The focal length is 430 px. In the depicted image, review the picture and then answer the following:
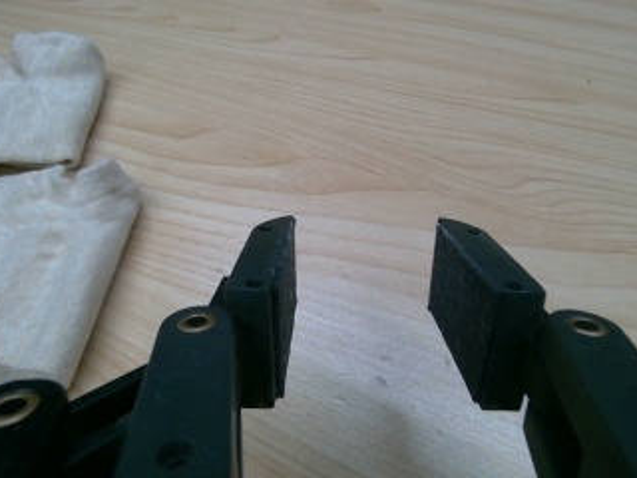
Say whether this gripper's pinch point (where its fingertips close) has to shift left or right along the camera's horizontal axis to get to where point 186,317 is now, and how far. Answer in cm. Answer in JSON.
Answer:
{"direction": "left", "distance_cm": 3.3}

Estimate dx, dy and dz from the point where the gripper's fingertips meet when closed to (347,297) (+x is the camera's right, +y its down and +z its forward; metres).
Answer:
(-0.002, 0.014, 0.039)

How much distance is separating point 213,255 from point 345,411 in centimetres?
7.6

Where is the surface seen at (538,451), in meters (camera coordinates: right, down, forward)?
(0.034, 0.033, 0.066)

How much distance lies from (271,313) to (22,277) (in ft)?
0.405

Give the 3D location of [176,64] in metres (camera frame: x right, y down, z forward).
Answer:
(-0.084, -0.103, 0.258)

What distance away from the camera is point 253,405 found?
0.259 ft

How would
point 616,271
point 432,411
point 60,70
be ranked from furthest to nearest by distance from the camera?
point 60,70
point 616,271
point 432,411

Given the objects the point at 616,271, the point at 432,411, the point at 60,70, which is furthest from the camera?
the point at 60,70

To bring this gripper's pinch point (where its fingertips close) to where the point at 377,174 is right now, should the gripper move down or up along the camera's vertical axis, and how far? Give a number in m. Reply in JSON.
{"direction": "up", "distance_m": 0.035}

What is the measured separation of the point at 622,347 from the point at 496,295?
1.9 centimetres

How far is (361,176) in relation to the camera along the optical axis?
0.623ft

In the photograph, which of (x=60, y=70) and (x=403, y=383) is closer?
(x=403, y=383)

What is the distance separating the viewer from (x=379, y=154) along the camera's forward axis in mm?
198

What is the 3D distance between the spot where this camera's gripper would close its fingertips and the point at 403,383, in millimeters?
44

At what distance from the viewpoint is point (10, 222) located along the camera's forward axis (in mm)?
165

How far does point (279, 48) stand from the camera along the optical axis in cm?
26.4

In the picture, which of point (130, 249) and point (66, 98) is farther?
point (66, 98)

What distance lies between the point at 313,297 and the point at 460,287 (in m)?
0.073

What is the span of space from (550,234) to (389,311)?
7.3cm

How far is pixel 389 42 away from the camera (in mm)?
265

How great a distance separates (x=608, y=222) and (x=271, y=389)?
6.12 inches

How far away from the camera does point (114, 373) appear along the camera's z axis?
0.453 feet

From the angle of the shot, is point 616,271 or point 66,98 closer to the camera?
point 616,271

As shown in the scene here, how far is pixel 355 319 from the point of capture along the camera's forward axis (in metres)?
0.145

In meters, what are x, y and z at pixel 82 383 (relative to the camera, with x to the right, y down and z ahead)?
(-0.074, 0.045, 0.137)

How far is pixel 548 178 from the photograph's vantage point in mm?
184
